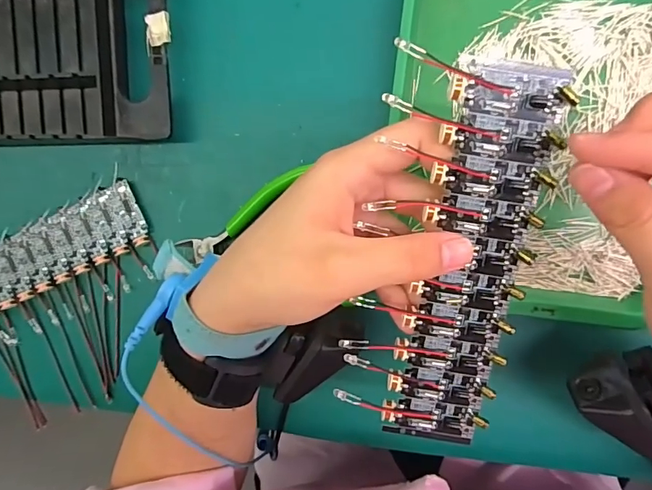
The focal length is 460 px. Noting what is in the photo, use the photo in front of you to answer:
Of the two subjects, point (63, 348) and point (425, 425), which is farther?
point (63, 348)

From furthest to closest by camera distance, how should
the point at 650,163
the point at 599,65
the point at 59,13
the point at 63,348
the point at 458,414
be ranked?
the point at 63,348, the point at 59,13, the point at 599,65, the point at 458,414, the point at 650,163

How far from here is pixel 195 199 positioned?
0.29 metres

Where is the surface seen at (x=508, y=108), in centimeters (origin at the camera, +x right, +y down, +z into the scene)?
(6.9, -5.1, 17.1)

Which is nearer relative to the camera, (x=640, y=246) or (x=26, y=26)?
(x=640, y=246)

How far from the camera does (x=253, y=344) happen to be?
8.41 inches

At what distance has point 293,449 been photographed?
1.428ft

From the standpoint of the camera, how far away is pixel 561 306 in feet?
0.84

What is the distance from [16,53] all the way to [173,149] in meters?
0.12

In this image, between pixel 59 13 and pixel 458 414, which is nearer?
pixel 458 414

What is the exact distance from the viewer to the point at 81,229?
1.004 feet

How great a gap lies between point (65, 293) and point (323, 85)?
8.95 inches

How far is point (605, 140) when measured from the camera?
151 mm

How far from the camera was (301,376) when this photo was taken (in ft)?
0.83

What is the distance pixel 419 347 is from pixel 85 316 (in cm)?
24.1

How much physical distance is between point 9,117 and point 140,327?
0.20 meters

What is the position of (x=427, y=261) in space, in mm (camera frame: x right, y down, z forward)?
(38, 6, 173)

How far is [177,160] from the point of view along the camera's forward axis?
0.29m

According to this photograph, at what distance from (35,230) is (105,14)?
149 mm

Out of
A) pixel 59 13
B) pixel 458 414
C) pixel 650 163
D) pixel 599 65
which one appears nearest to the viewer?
pixel 650 163

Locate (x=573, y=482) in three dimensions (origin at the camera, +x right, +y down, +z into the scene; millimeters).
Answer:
(208, 200, 384)

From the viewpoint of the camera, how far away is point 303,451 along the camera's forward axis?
43.3 cm
